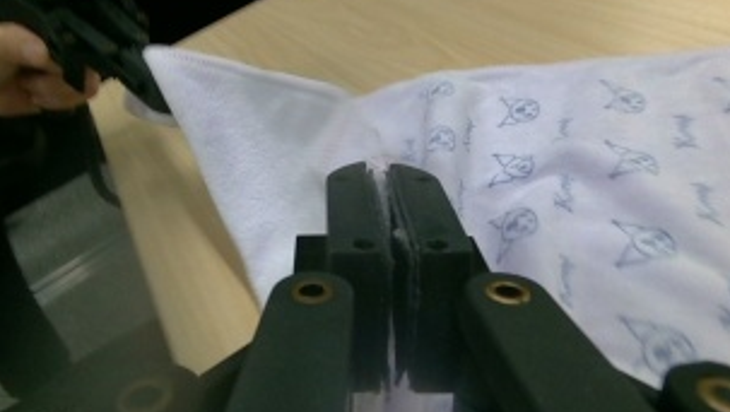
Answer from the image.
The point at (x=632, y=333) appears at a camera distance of 22 cm.
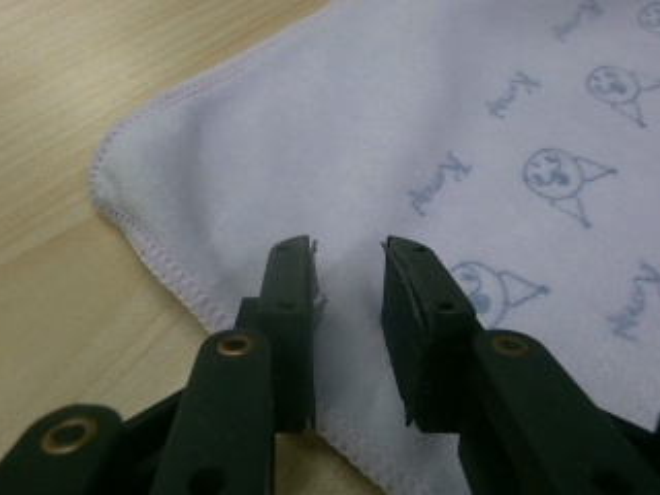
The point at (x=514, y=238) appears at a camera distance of 13 cm.
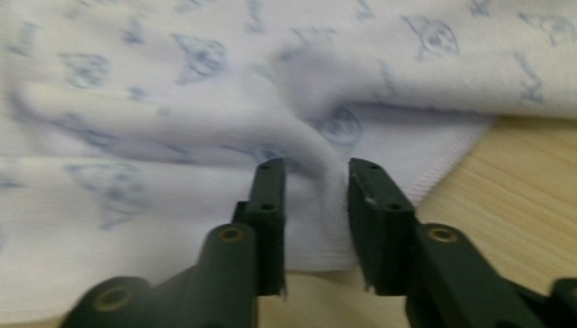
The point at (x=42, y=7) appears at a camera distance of 18 cm.
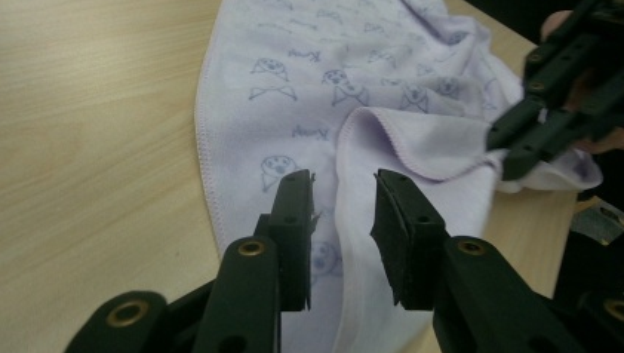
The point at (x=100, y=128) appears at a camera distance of 18 cm.
